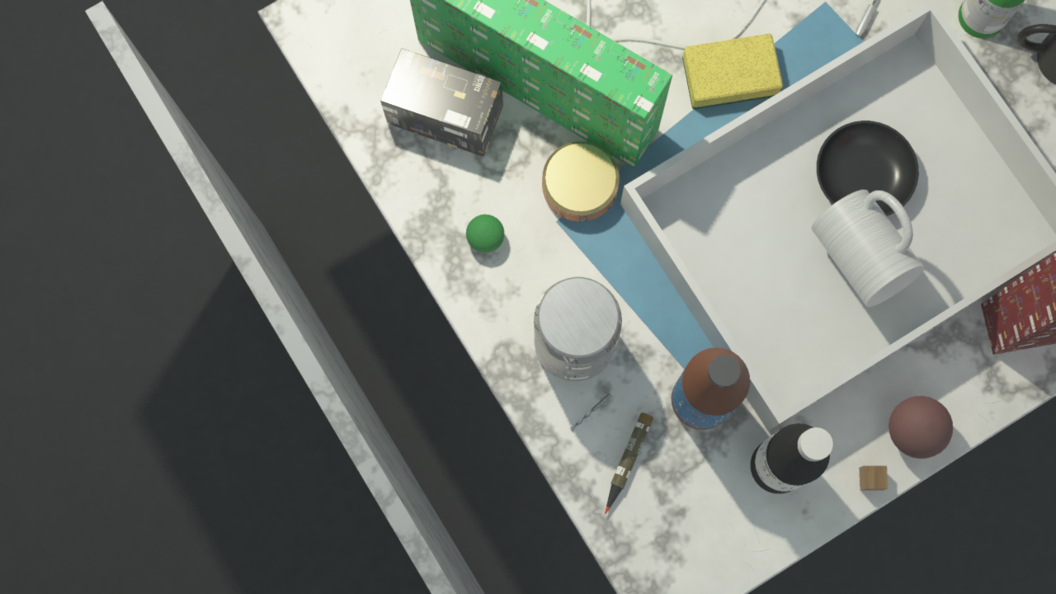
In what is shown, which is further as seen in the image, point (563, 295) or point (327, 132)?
point (327, 132)

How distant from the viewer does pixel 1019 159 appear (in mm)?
1659

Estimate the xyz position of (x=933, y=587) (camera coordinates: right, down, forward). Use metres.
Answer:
(0.627, 0.450, 2.338)

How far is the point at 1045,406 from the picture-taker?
2.394 m

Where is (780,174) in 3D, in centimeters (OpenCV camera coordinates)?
(28.3, -13.7, 169.3)

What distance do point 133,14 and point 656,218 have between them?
4.045 ft

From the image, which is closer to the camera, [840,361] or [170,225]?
[840,361]

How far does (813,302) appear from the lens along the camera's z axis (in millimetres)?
1664

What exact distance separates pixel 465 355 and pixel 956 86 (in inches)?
38.57

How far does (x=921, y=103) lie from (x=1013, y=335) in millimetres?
296

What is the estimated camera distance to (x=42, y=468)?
2.383 m

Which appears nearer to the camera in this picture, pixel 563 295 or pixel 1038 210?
pixel 563 295

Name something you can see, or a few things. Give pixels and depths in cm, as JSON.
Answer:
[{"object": "ball", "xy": [485, 233], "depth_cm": 164.3}, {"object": "sponge", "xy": [732, 71], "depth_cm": 168.7}]

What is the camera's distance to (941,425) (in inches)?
62.10

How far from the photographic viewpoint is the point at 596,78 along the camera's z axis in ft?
5.026

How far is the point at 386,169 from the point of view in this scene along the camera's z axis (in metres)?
1.702

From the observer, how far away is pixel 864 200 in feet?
5.245

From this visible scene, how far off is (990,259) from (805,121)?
255 millimetres
